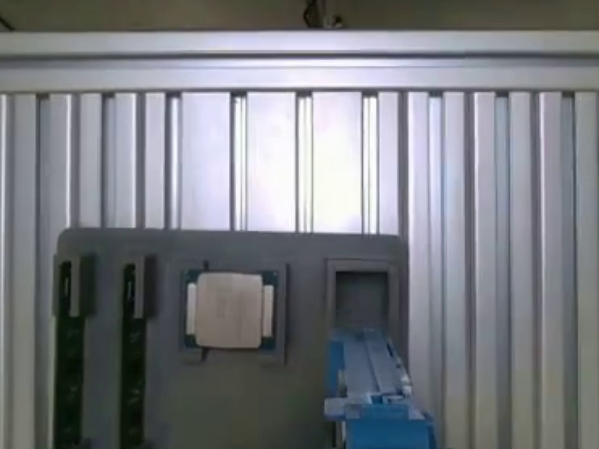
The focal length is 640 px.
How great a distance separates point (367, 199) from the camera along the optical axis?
0.376 m

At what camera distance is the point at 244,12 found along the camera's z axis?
4.021ft

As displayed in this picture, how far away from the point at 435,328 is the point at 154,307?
0.165m

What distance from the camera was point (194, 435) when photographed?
1.218 feet

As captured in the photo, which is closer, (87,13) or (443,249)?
(443,249)

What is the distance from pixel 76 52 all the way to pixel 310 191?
163 millimetres

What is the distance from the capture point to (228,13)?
48.32 inches

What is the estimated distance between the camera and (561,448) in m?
0.365

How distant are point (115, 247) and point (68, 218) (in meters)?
0.036

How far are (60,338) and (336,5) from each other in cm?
100.7

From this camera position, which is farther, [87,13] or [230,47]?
[87,13]

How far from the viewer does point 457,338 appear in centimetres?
37.0

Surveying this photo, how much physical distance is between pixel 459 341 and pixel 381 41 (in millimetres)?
184

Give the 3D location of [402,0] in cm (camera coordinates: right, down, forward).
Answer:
(19.9, -42.9, 120.7)

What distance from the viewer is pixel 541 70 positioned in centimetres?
37.2

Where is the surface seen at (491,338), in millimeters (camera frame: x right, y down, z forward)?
(113, 67, 369)

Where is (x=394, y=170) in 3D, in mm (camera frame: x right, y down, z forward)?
(57, -32, 375)

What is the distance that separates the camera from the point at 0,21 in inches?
49.16

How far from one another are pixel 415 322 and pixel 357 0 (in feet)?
3.188

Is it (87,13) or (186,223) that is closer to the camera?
(186,223)

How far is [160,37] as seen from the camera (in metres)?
0.383
